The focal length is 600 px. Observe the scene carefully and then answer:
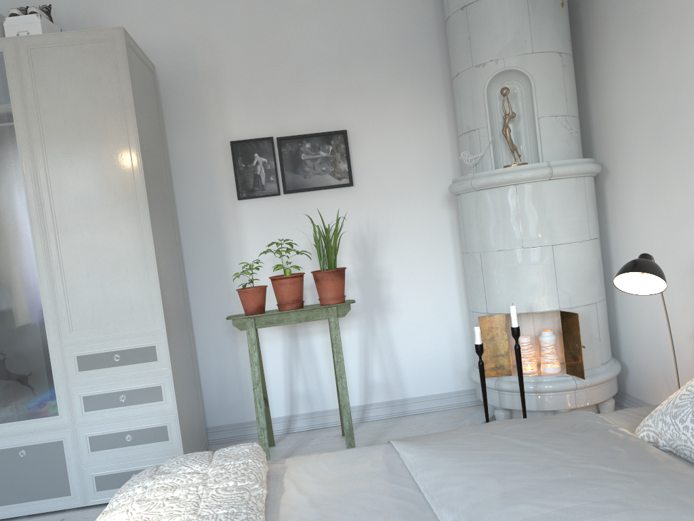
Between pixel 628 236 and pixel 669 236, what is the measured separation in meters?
0.33

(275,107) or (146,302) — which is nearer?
(146,302)

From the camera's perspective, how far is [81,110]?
272cm

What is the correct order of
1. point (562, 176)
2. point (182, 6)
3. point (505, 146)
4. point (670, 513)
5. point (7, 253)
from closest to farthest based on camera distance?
1. point (670, 513)
2. point (562, 176)
3. point (505, 146)
4. point (182, 6)
5. point (7, 253)

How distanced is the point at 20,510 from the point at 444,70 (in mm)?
3216

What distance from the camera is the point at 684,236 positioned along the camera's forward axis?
259 cm

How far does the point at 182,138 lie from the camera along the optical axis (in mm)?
3488

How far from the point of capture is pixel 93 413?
2.79m

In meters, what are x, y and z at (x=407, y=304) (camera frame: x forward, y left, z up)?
(3.64, -0.37, -0.20)

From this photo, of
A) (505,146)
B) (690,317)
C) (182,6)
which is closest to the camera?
(690,317)

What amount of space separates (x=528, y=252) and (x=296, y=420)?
5.52 feet

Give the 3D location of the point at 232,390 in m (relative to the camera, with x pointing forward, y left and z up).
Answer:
(3.58, 0.68, -0.71)

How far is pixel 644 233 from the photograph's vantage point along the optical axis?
2.89 metres

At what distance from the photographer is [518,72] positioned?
294 centimetres

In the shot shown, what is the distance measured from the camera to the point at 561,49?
9.68 feet

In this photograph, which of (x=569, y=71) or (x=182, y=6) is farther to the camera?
(x=182, y=6)

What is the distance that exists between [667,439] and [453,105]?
265 cm

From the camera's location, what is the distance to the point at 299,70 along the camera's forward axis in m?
3.52

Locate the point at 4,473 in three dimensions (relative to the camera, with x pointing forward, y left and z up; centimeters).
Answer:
(277, 158, -93)

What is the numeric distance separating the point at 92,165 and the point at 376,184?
158 centimetres

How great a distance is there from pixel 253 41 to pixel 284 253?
1241 mm

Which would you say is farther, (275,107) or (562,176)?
(275,107)

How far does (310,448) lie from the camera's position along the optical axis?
3249 mm
